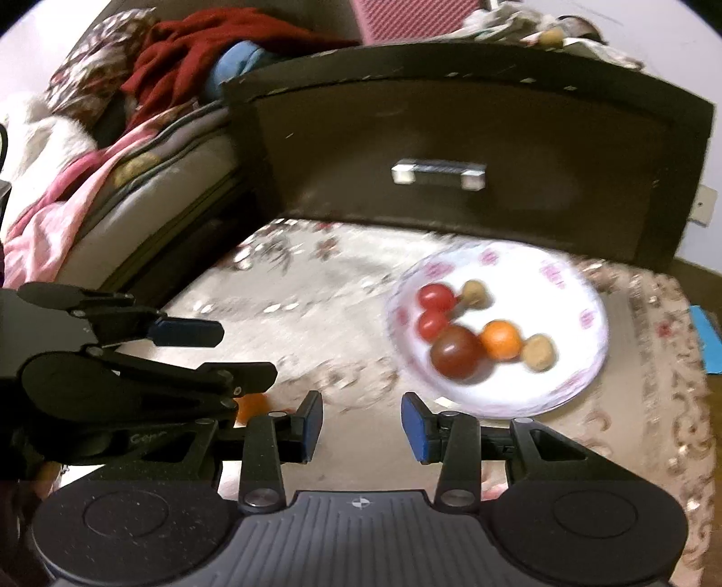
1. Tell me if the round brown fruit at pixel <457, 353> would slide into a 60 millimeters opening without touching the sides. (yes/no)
yes
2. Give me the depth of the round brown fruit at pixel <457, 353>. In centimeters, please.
22.0 centimeters
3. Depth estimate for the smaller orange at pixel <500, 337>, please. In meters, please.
0.229 meters
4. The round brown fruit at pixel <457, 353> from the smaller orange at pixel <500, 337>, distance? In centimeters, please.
3.9 centimeters
